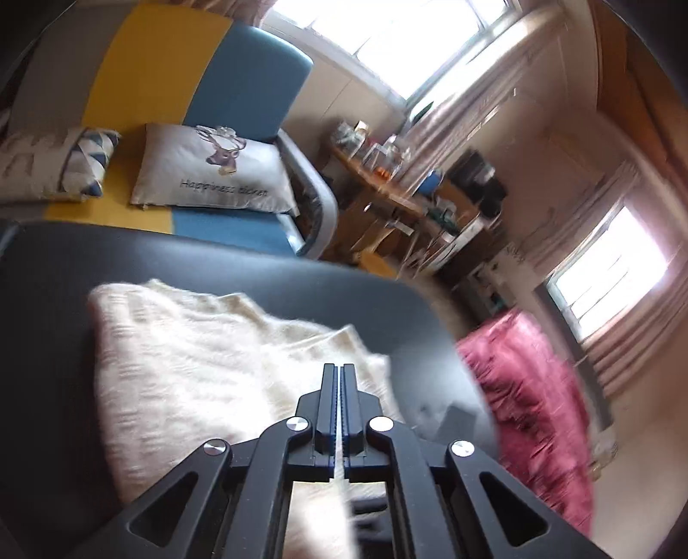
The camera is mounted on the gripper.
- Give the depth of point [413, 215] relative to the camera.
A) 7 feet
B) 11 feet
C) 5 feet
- C
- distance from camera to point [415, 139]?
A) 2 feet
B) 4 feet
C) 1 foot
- B
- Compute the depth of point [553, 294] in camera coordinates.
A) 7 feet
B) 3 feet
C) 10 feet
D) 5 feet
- A
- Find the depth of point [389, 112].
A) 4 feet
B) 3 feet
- A
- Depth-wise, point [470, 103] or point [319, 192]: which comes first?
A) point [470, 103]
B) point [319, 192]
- B
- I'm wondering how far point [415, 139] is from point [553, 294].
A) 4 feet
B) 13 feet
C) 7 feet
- C
